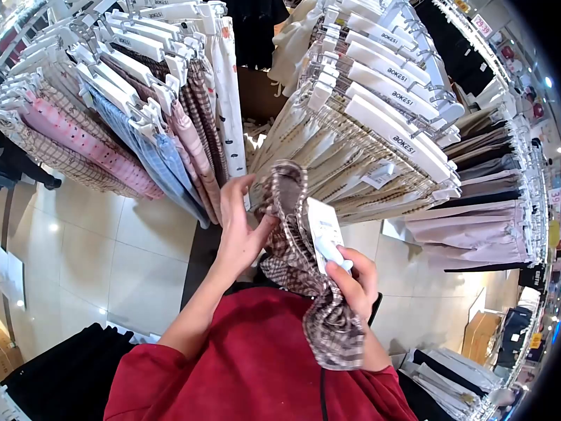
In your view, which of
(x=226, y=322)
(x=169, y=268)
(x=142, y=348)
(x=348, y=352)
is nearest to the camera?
(x=348, y=352)

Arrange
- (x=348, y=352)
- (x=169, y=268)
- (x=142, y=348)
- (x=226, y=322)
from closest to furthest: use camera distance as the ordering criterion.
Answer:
(x=348, y=352) → (x=142, y=348) → (x=226, y=322) → (x=169, y=268)

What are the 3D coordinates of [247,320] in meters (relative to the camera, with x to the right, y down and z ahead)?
(-0.056, 0.203, 0.358)

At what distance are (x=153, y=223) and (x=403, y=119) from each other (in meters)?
1.37

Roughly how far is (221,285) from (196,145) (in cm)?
21.7

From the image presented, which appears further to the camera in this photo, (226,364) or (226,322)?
(226,322)

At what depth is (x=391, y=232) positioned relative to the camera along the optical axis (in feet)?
5.51

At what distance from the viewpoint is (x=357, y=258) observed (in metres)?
0.22

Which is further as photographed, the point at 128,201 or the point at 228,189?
the point at 128,201

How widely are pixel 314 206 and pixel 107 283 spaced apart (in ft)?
5.70

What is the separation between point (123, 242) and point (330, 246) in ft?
5.03

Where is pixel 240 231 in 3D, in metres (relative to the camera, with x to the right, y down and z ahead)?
(-0.054, 0.028, 0.290)

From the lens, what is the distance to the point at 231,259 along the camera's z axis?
282 millimetres

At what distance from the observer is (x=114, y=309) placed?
1.21 m

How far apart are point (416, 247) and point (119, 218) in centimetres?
253.1

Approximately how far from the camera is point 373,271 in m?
0.21

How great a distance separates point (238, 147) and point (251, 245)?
335 mm

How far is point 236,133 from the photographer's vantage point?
1.584 ft

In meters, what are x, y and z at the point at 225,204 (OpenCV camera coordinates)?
(-0.083, -0.009, 0.316)

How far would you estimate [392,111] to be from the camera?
0.846ft

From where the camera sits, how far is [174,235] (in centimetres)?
117.9

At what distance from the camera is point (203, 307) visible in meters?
0.28

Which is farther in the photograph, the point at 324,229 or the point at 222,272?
the point at 222,272
